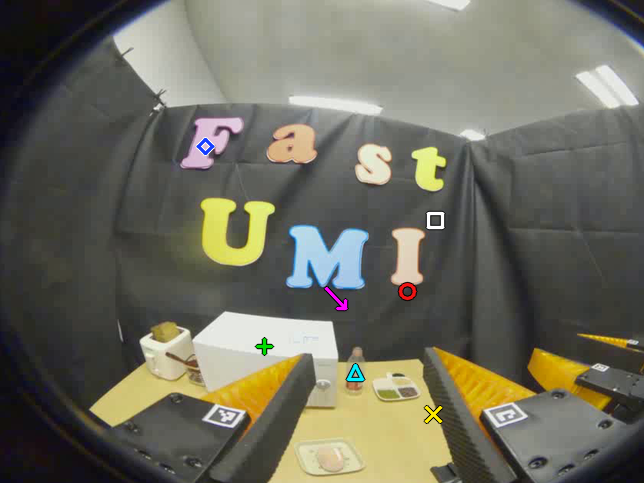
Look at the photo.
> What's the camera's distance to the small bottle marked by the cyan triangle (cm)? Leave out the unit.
75.0
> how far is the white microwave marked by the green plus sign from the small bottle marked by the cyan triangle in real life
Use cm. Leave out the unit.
34.2
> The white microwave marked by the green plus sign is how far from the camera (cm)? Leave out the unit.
66.7
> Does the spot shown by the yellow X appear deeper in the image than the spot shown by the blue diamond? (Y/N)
N
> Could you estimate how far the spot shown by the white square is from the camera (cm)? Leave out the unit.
121.6
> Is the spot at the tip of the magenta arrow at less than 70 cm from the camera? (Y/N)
N
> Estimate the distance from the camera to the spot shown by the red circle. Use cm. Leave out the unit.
118.7
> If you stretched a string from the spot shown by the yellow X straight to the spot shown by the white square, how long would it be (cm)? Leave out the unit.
107.1
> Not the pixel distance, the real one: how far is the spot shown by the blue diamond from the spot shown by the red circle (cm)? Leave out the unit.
143.8
